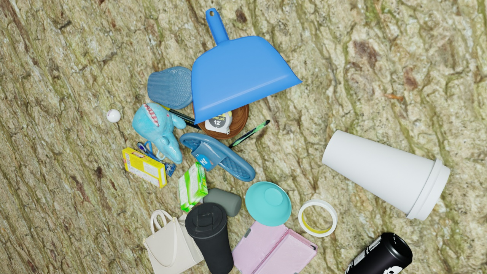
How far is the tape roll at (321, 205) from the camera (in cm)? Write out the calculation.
Edge pixels: (298, 218), (337, 218)
True span across the view ≈ 9.8 cm
Span in pixels = 337 - 298 = 39 px
Focal length ≈ 350 px
Depth = focal length * true span / span in pixels = 350 * 9.8 / 39 = 87.9 cm
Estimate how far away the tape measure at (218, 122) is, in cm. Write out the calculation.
Edge pixels: (204, 121), (232, 121)
True span across the view ≈ 6.3 cm
Span in pixels = 232 - 204 = 28 px
Depth = focal length * true span / span in pixels = 350 * 6.3 / 28 = 78.8 cm
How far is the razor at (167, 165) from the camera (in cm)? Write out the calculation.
Edge pixels: (138, 142), (172, 174)
True span across the view ≈ 13.5 cm
Span in pixels = sqrt((172 - 138)^2 + (174 - 142)^2) = 47 px
Depth = focal length * true span / span in pixels = 350 * 13.5 / 47 = 100.5 cm
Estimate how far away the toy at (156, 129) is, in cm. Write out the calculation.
Edge pixels: (133, 118), (182, 161)
True span across the view ≈ 16.9 cm
Span in pixels = sqrt((182 - 133)^2 + (161 - 118)^2) = 65 px
Depth = focal length * true span / span in pixels = 350 * 16.9 / 65 = 91.0 cm
